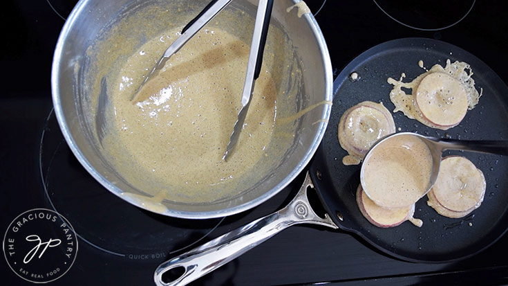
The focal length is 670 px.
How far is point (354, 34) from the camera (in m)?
0.737
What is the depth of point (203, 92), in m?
0.662
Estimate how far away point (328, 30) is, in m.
0.732
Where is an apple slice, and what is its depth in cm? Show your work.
Position in the image: (383, 212)
Edges: (356, 203), (421, 225)
Span in the image = sqrt((421 - 356)^2 + (225 - 203)^2) = 69 px
True span ≈ 7.1 cm
Distance = focal length * true span / span in the image = 670 * 7.1 / 69 = 68.9 cm
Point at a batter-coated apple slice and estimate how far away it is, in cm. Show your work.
Position in the image: (441, 100)
Edges: (424, 77), (459, 122)
Span in the image = sqrt((459 - 424)^2 + (122 - 77)^2) = 57 px
True span ≈ 6.3 cm
Distance = focal length * true span / span in the image = 670 * 6.3 / 57 = 74.1 cm
